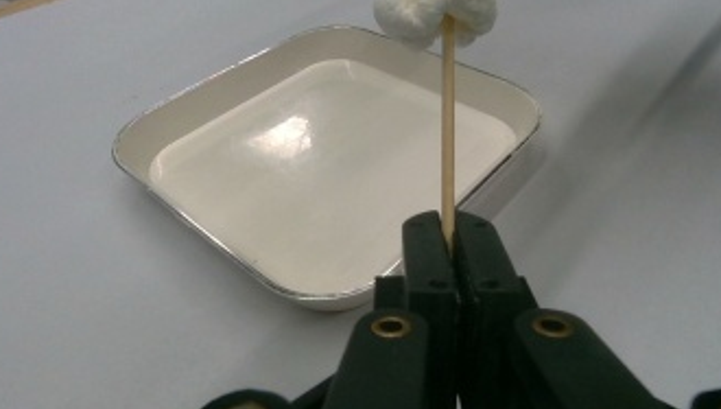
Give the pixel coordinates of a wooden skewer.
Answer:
(446,134)

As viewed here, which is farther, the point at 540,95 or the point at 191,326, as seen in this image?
the point at 540,95

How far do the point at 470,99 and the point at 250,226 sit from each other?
0.413 feet

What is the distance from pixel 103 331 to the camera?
168mm

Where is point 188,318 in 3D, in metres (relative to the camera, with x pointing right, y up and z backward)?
(-0.060, -0.040, -0.169)

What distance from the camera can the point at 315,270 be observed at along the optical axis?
0.178 metres

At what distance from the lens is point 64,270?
0.190 m

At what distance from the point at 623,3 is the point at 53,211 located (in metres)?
0.362

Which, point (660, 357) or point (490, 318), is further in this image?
point (660, 357)

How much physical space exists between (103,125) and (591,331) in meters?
0.263

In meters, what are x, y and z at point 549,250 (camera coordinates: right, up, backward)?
(0.072, -0.018, -0.176)

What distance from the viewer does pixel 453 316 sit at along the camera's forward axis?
0.250ft

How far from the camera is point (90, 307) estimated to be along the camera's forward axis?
176mm

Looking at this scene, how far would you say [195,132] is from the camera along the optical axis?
24.4 centimetres

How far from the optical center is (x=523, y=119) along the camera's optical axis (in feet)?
0.718

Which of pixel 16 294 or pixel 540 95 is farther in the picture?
pixel 540 95

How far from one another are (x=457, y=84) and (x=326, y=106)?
69 mm

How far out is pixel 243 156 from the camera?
0.751 ft
